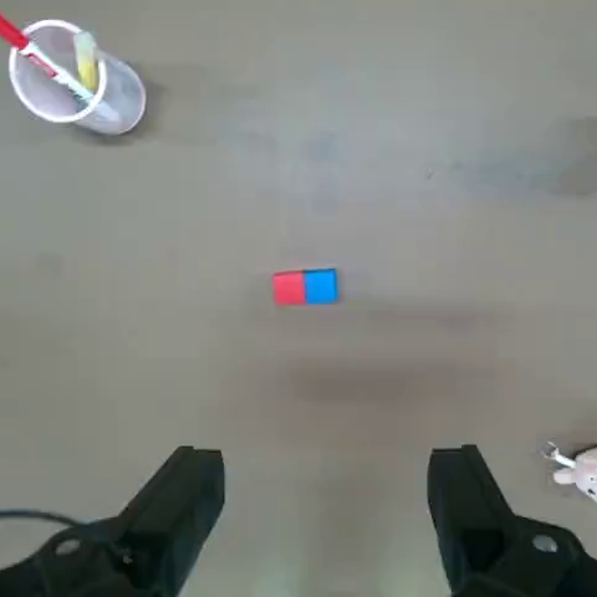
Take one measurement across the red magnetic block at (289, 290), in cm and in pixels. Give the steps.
True size ≈ 4.0 cm
Endpoints: (289, 271), (289, 304)
Apparent size = 304 - 271 = 33 px
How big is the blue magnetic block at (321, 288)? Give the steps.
True size ≈ 3.9 cm
Endpoints: (320, 270), (322, 303)
Apparent size = √((322 - 320)² + (303 - 270)²) = 33 px
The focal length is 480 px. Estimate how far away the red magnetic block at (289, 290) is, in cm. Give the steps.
Depth = focal length · true size / apparent size = 480 · 4.0 / 33 = 58.2 cm
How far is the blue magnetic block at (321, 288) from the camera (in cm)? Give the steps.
Depth = focal length · true size / apparent size = 480 · 3.9 / 33 = 56.7 cm
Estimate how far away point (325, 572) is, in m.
0.664
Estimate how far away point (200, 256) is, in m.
0.579
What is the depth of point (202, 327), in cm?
59.5
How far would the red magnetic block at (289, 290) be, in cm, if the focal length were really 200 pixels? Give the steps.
Depth = focal length · true size / apparent size = 200 · 4.0 / 33 = 24.2 cm
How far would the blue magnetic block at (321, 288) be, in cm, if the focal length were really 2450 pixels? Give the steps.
Depth = focal length · true size / apparent size = 2450 · 3.9 / 33 = 289.5 cm
